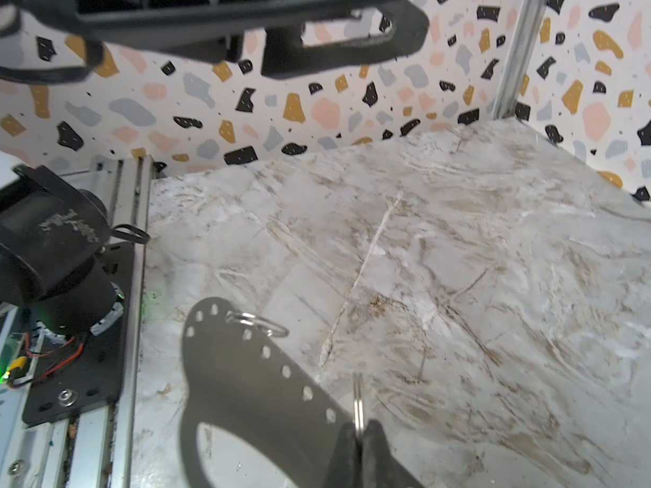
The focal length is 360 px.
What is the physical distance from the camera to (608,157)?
1.882ft

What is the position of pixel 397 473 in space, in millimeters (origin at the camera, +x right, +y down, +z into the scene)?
(16, 45, 75)

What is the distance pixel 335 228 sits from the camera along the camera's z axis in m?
0.492

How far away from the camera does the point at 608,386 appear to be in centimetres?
31.7

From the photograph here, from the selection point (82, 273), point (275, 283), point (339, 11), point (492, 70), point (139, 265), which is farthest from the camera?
point (492, 70)

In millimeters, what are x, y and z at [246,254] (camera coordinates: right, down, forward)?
(-96, 12, 462)

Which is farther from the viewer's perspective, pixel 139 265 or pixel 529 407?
pixel 139 265

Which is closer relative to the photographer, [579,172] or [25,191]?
[25,191]

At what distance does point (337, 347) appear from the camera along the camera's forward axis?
363 mm

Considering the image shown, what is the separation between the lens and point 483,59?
2.266 feet

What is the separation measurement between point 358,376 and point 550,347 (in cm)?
20.2

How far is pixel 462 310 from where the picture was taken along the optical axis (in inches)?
15.21

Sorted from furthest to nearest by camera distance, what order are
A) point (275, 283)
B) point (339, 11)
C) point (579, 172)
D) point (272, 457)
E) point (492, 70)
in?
point (492, 70), point (579, 172), point (275, 283), point (272, 457), point (339, 11)

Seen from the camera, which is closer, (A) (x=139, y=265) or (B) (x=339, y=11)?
(B) (x=339, y=11)

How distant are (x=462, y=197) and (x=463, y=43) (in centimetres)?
33.1

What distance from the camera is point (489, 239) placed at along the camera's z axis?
0.465 metres

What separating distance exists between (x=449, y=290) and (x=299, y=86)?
42.9cm

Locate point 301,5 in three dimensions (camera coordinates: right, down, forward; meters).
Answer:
(-0.005, -0.053, 0.085)

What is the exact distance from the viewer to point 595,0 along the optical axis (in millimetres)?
541

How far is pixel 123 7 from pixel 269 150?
61.7cm

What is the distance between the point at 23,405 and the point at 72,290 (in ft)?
0.320

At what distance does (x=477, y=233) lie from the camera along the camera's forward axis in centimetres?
47.2

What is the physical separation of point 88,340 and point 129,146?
35.6 centimetres
